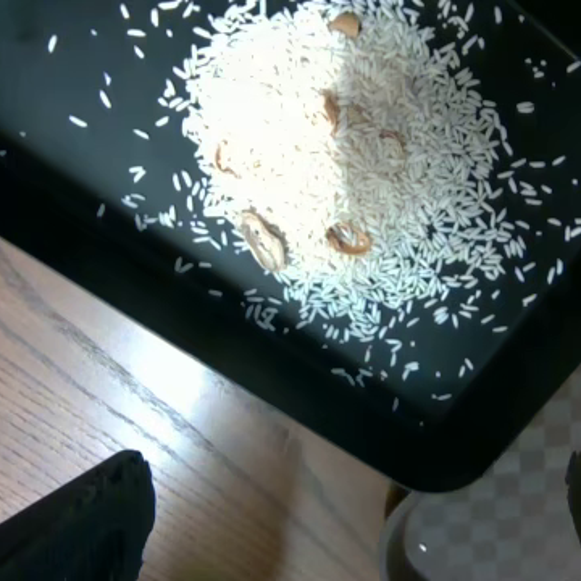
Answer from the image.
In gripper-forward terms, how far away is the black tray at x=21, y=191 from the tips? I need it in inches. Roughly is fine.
approximately 5 in
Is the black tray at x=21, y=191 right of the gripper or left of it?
left
